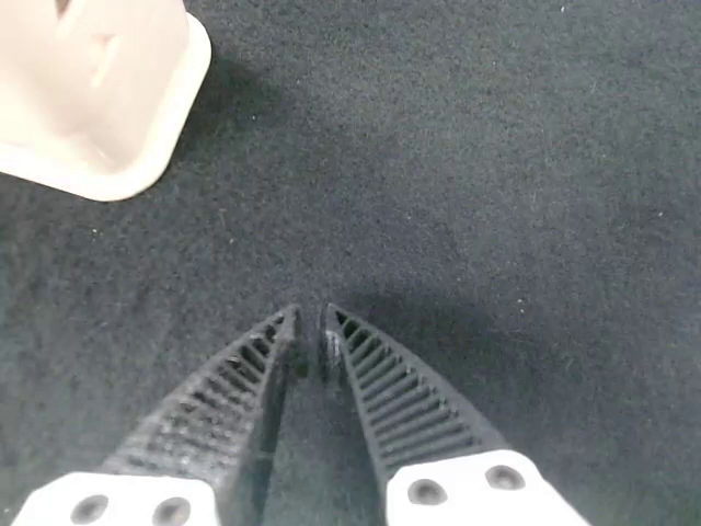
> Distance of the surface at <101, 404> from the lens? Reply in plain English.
The surface at <101, 404> is at a depth of 13.2 centimeters.
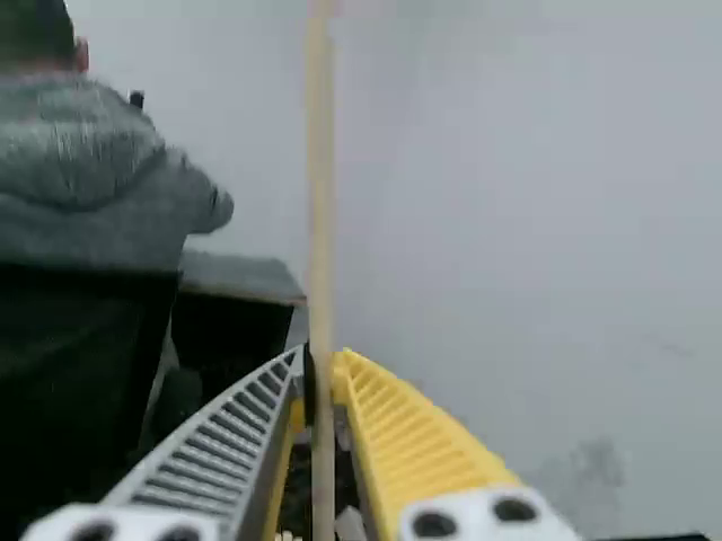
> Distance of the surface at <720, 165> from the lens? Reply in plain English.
The surface at <720, 165> is at a depth of 52.5 centimeters.
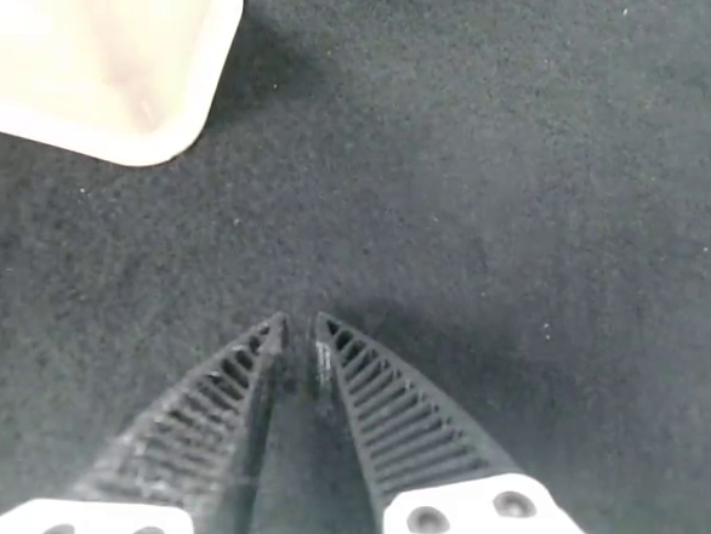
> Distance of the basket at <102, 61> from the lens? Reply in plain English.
The basket at <102, 61> is at a depth of 10.5 centimeters.
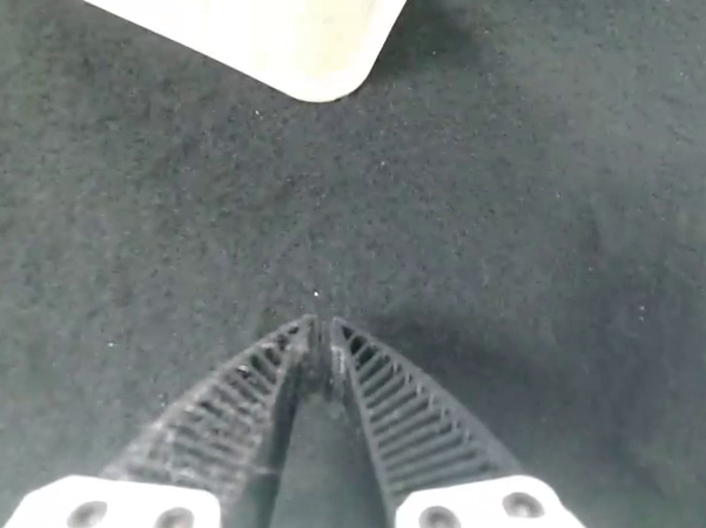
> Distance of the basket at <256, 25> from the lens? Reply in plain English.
The basket at <256, 25> is at a depth of 15.4 centimeters.
